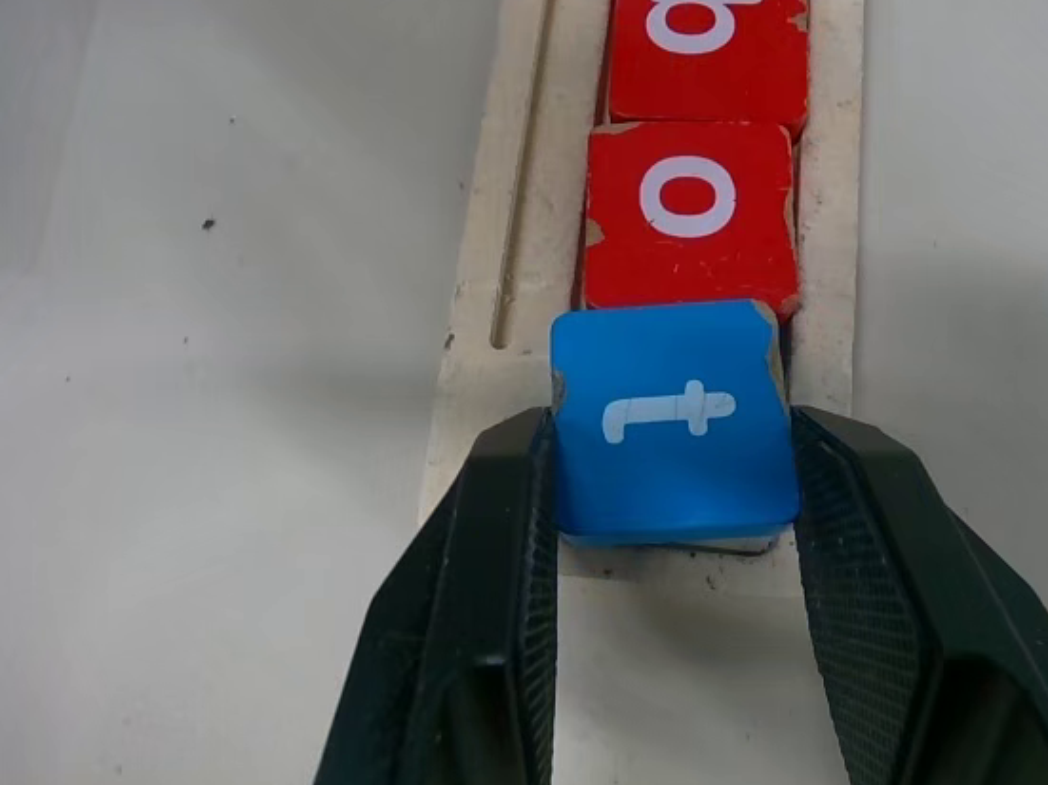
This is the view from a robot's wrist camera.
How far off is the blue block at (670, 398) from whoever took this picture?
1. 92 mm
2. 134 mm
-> 1
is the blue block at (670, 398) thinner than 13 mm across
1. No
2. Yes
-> 1
